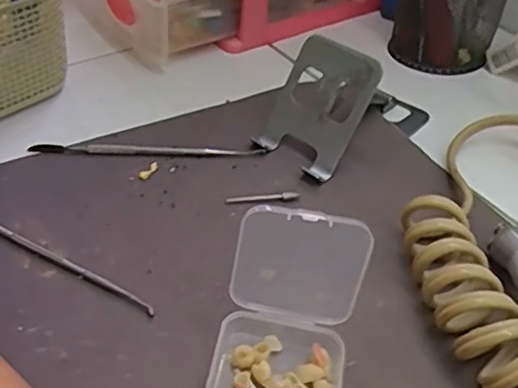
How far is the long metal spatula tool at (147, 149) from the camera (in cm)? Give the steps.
Edge pixels: (28, 148), (265, 153)
True size across the line of sight ≈ 15.9 cm
Apparent size = √((265 - 28)² + (153 - 148)²) = 237 px
Focal length ≈ 590 px
Distance = focal length × true size / apparent size = 590 × 15.9 / 237 = 39.6 cm
